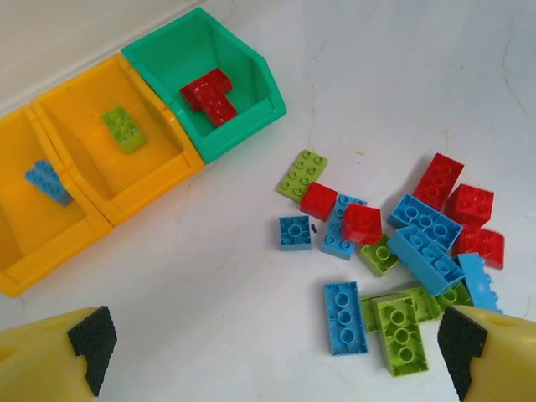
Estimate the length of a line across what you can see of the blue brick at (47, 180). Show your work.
Actual span ≈ 6.8 cm
Edge pixels: (32, 165), (70, 203)
Apparent span = sqrt((70 - 32)^2 + (203 - 165)^2) = 54 px
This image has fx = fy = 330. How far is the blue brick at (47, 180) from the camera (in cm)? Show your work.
Depth = focal length * actual span / apparent span = 330 * 6.8 / 54 = 41.6 cm
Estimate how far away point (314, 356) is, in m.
0.307
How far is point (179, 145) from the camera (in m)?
0.379
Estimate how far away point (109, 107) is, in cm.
43.6
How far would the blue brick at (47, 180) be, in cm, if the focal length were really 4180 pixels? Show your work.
Depth = focal length * actual span / apparent span = 4180 * 6.8 / 54 = 526.4 cm
